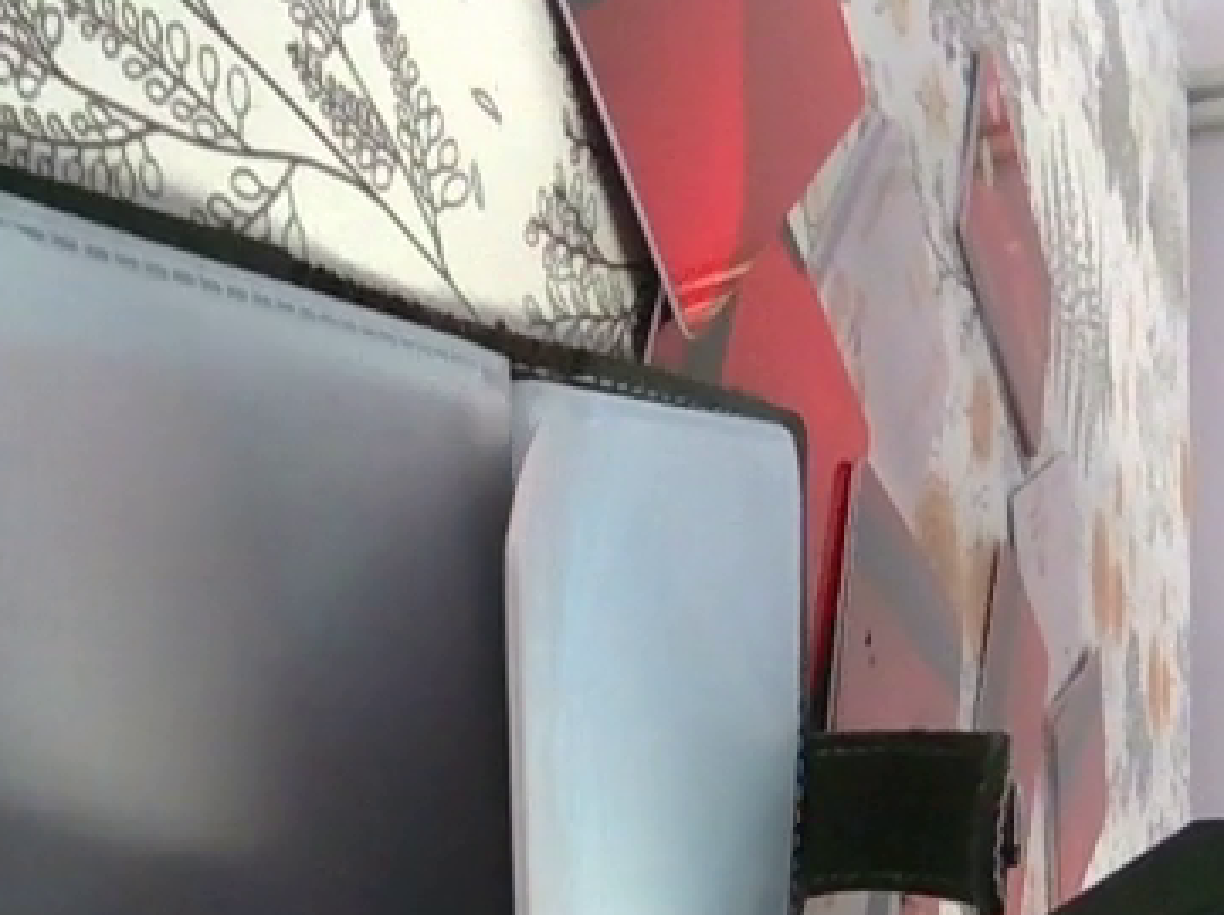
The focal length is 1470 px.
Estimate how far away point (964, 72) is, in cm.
30.6
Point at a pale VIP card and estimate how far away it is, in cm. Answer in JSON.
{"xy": [1052, 503], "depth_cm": 38.2}
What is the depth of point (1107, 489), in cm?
48.3
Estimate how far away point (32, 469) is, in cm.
7.3
